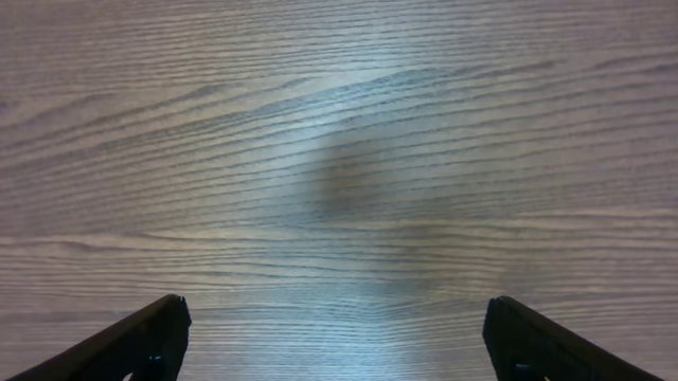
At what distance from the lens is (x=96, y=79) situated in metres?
0.284

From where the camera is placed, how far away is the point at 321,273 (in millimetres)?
298

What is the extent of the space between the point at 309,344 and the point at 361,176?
15.9 cm

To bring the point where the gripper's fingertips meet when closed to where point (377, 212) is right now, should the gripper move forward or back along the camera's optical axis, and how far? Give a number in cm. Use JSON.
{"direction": "forward", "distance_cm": 19.3}

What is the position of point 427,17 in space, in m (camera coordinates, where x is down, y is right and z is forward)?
(-0.133, 0.071, 0.265)

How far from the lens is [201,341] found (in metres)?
0.313

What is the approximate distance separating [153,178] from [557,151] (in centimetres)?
33.6

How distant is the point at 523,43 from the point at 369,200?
17.1 cm

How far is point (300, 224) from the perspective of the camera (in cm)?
29.3

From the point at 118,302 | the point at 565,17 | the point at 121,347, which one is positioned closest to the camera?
the point at 121,347

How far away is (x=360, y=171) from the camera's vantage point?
0.931 feet

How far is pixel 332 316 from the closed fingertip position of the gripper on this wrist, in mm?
222

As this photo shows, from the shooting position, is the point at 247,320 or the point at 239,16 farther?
the point at 247,320

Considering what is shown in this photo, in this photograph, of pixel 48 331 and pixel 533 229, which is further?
pixel 48 331

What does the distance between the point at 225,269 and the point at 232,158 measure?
0.322ft

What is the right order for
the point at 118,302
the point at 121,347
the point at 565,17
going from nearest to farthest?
the point at 121,347, the point at 565,17, the point at 118,302

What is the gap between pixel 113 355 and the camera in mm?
65

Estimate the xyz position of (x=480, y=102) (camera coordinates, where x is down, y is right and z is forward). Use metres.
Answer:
(-0.069, 0.114, 0.271)

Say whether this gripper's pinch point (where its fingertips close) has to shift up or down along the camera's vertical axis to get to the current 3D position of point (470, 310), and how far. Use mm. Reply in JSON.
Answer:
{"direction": "down", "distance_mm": 70}

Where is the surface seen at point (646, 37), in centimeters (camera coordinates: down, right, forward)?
(-11.5, 23.6, 25.9)

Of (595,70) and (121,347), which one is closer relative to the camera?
(121,347)

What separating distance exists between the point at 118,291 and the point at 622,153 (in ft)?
1.462

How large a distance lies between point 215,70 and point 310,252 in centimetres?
17.0

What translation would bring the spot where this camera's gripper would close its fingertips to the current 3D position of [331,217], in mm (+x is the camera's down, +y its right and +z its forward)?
(-11, -4, 196)

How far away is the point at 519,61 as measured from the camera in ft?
0.871

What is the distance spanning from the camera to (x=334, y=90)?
0.904ft

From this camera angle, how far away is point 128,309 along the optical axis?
312 millimetres
